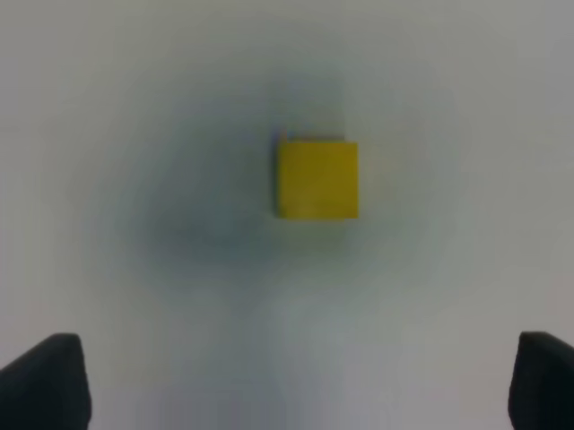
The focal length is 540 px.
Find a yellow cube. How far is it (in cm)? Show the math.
Location: (317, 169)
Edges: (278, 180), (357, 180)
Size in pixels = 357 − 278 = 79 px
Real size ≈ 4.2 cm
Distance from the camera = focal length × real size / size in pixels = 540 × 4.2 / 79 = 28.7 cm
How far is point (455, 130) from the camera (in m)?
0.324
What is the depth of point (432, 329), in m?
0.322
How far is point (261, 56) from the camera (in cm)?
32.2
